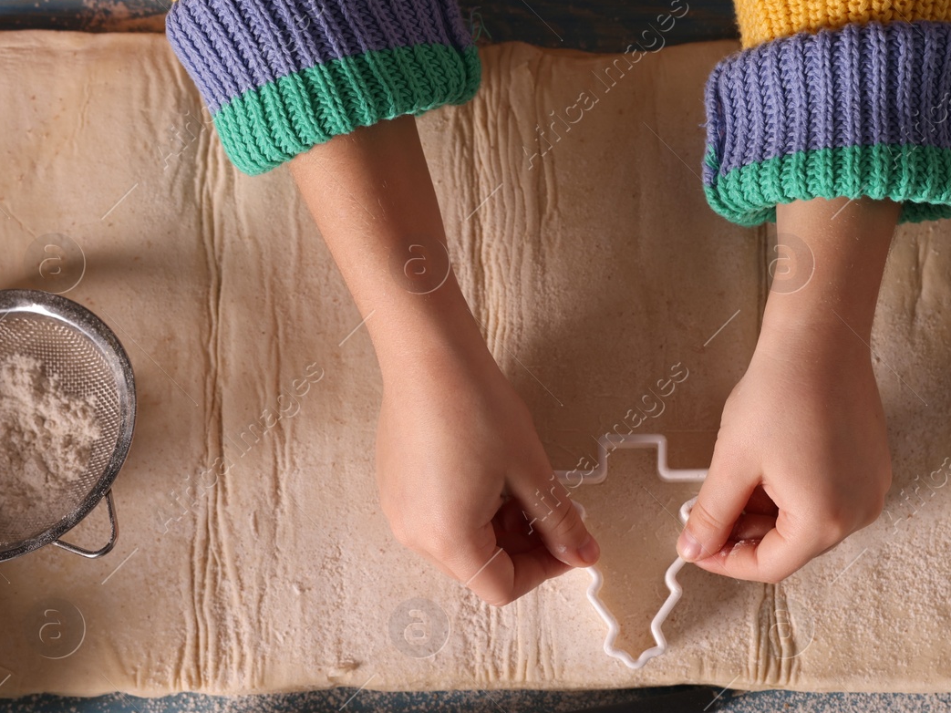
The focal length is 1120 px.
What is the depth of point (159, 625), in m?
0.387
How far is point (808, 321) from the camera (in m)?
0.347
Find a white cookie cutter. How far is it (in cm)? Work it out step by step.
Position in the image: (671, 570)
Endpoints: (633, 433), (638, 666)
Size in the image = sqrt((638 - 633)^2 + (666 - 433)^2) = 233 px
Actual size ≈ 7.8 cm
Distance from the camera = focal length * actual size / size in the image = 1120 * 7.8 / 233 = 37.5 cm
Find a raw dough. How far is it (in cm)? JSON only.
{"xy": [304, 389], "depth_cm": 39.2}
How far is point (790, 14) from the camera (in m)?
0.338
